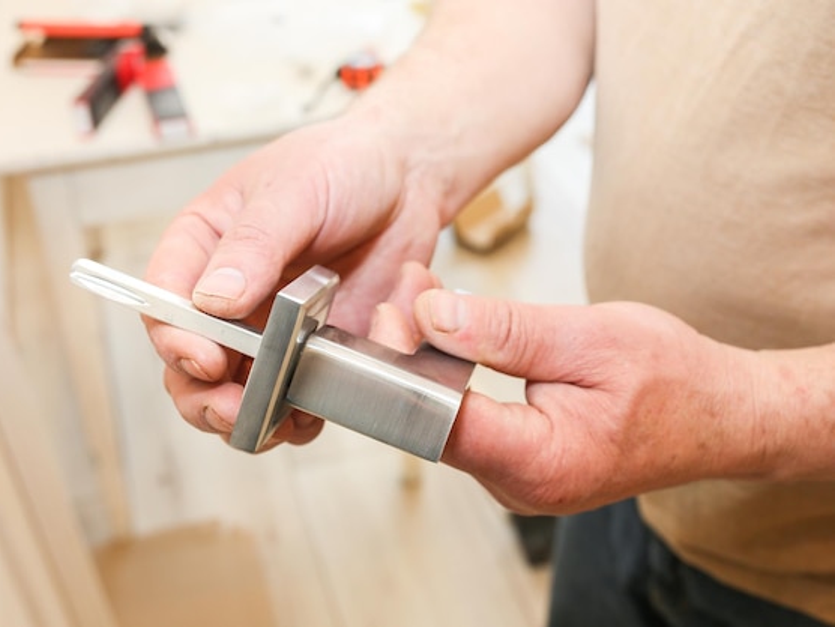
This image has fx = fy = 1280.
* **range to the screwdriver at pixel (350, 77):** 86.8cm
